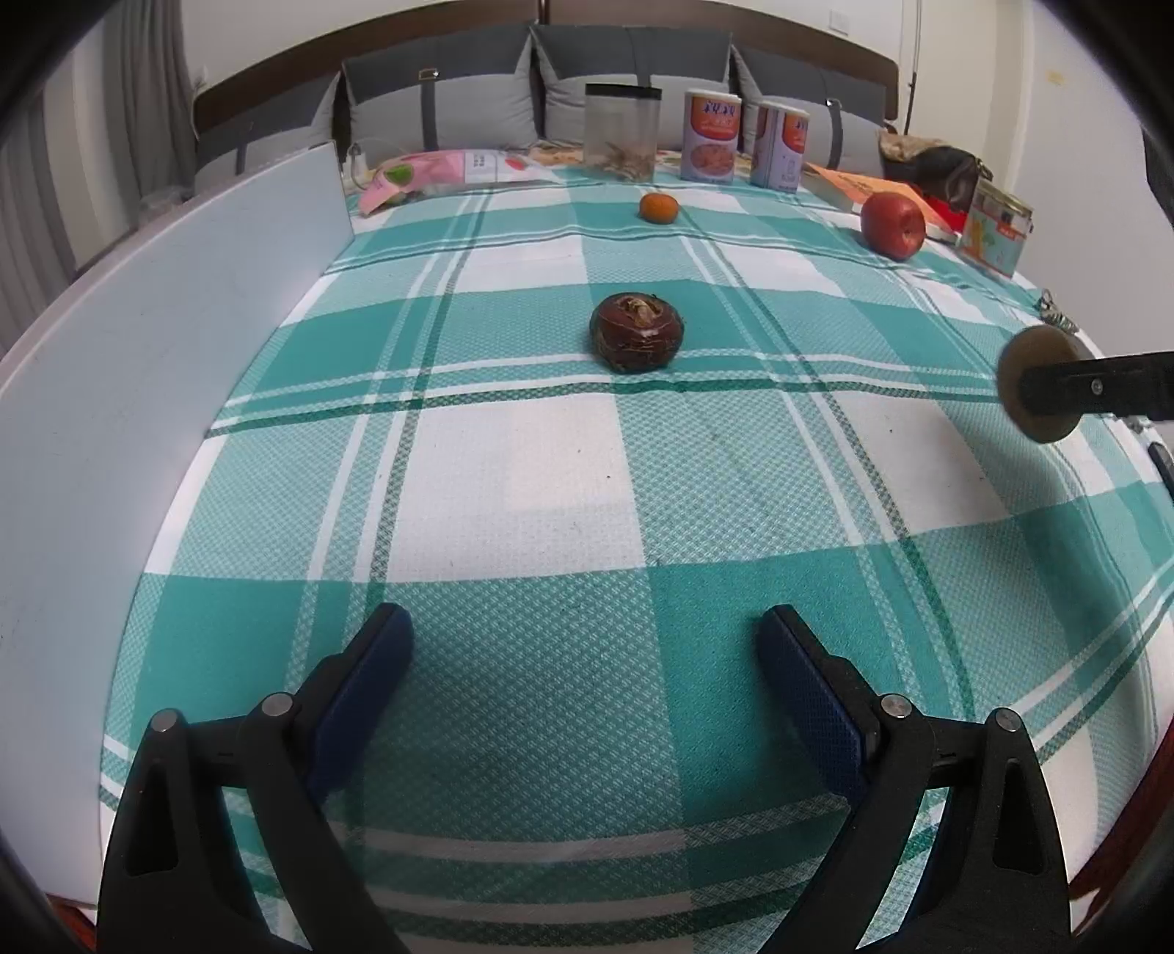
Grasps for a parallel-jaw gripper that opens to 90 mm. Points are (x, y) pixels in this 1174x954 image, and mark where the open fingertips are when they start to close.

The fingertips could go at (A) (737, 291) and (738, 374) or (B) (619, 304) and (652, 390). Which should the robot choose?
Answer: B

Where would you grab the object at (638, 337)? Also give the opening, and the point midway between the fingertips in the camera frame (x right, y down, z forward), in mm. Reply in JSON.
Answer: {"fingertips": [[564, 338], [705, 350]], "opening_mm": 62, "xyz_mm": [23, -61, 187]}

